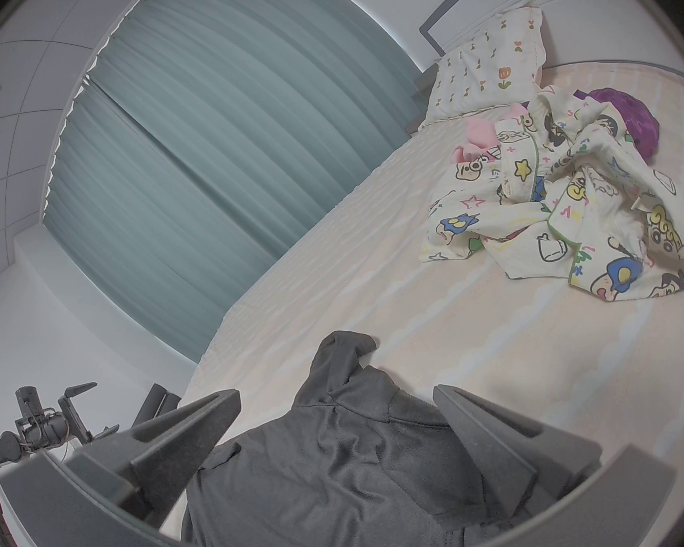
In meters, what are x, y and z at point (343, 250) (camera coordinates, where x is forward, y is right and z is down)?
(0.535, 0.005, -0.059)

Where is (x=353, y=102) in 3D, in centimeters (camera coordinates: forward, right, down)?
(113.5, 8.5, -108.4)

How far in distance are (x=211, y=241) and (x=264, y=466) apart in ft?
5.27

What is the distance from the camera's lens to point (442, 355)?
17.8cm

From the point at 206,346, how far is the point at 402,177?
2330 millimetres

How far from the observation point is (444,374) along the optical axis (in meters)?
0.17

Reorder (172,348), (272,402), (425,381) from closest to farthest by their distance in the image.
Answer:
(425,381), (272,402), (172,348)

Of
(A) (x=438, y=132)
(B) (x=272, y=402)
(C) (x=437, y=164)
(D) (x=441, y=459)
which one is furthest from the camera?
(A) (x=438, y=132)

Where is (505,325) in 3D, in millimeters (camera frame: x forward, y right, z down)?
(154, 142, 43)

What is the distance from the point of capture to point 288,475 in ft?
0.56

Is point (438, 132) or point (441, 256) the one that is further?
point (438, 132)

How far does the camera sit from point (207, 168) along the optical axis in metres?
1.19

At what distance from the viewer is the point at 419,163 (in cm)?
61.0

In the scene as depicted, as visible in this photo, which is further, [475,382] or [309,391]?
[309,391]

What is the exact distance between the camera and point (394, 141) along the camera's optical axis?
4.188 feet

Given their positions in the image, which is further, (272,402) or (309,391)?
(272,402)

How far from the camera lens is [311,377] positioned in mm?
252

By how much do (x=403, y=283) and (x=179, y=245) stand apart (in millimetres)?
1798

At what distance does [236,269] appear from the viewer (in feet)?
5.13

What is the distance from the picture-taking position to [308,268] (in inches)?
25.69

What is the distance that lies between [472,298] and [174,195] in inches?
71.43

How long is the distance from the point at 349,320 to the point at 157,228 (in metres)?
1.84

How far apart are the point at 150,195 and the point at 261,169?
93.0 centimetres
